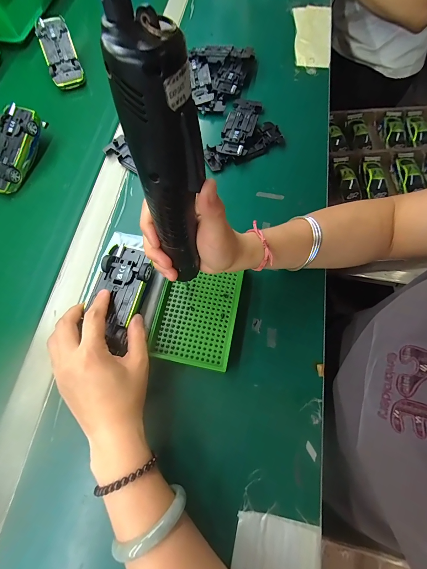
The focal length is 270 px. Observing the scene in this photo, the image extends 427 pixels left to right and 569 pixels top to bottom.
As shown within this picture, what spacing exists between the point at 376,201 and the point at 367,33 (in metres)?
0.67

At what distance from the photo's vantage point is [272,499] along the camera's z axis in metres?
0.27

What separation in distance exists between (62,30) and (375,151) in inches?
27.62

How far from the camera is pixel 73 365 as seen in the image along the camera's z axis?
231mm

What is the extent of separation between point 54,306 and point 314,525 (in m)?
0.36

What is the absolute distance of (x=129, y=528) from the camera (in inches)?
8.19

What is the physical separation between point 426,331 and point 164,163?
0.23 meters

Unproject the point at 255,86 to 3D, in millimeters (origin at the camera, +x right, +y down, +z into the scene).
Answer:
(75, -354, 486)

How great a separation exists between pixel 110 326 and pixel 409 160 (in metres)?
0.79

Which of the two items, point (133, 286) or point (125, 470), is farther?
point (133, 286)

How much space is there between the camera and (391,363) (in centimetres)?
21.6

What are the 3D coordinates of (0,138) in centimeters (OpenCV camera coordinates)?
(-31.3, -21.4, 40.0)

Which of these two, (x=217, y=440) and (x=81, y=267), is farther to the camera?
(x=81, y=267)

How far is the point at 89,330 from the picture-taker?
240 mm

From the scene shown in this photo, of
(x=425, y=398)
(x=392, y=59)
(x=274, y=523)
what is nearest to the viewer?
(x=425, y=398)

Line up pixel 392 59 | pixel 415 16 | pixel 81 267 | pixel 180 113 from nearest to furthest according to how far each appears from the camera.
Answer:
pixel 180 113 → pixel 81 267 → pixel 415 16 → pixel 392 59

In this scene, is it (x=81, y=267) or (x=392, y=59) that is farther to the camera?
(x=392, y=59)

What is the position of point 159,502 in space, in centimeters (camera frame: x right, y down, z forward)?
(-4.3, 17.3, 21.5)

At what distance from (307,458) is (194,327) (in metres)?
0.18

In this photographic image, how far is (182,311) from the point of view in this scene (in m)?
0.32

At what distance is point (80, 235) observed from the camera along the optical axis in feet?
1.24

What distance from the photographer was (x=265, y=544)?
0.26m

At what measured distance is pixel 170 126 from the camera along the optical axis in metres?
0.14
